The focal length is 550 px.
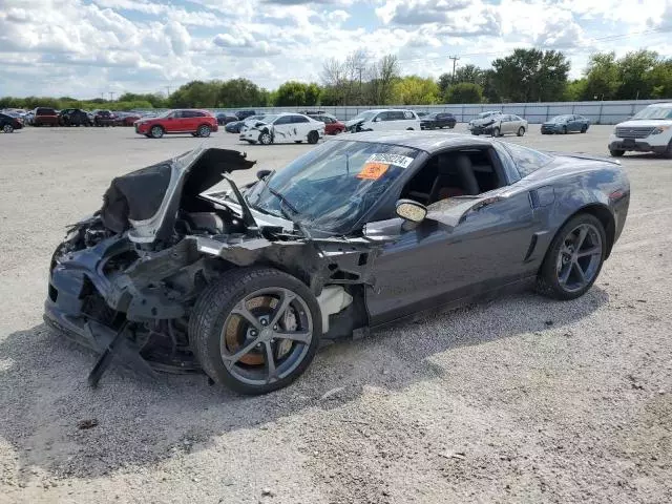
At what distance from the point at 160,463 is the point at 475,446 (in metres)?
1.53

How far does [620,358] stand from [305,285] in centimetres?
220

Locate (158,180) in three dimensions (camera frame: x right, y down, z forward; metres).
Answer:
(-1.09, -0.44, 3.36)

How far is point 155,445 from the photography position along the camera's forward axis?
2.71 m

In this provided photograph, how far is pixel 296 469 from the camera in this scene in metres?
2.55

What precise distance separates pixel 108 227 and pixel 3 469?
66.1 inches

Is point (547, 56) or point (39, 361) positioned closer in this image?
point (39, 361)

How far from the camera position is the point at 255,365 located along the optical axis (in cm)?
323

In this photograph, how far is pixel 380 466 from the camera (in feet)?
8.45

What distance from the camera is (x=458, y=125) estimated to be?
4803 centimetres

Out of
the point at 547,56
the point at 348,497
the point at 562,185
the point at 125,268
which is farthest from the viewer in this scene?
the point at 547,56

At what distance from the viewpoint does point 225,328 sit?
9.68 ft

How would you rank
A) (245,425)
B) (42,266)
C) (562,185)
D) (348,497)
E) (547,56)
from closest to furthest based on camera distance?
(348,497)
(245,425)
(562,185)
(42,266)
(547,56)

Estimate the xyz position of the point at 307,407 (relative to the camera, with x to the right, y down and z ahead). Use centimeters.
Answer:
(-16, 87, 305)

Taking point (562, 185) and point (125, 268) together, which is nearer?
point (125, 268)

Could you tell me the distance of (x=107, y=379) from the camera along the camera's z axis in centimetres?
330

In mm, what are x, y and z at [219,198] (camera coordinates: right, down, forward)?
(-897, -410, 4238)

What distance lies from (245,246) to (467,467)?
5.20 ft

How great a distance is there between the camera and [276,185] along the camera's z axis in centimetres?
427

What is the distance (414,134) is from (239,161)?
57.8 inches

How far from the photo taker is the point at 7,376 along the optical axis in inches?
131

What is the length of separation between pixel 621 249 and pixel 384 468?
492cm

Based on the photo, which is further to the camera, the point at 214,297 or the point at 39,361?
the point at 39,361
